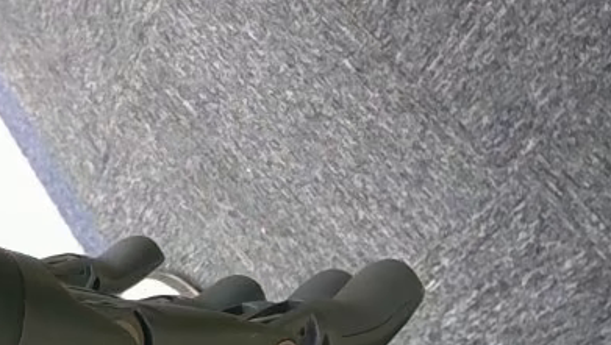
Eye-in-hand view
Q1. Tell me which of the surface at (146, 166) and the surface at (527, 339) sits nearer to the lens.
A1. The surface at (527, 339)

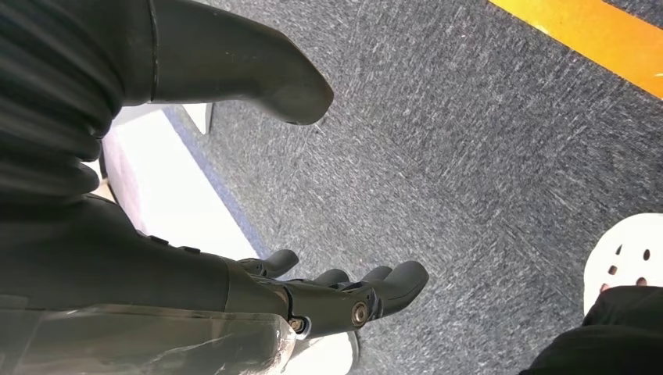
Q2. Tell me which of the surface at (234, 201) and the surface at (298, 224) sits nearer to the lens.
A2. The surface at (298, 224)

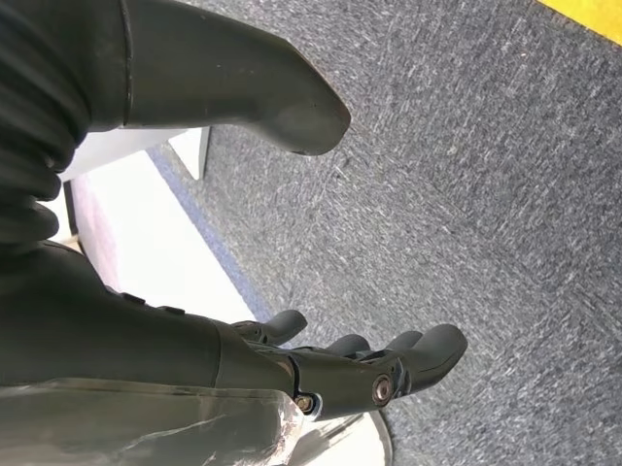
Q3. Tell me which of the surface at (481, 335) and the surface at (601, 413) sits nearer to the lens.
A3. The surface at (601, 413)

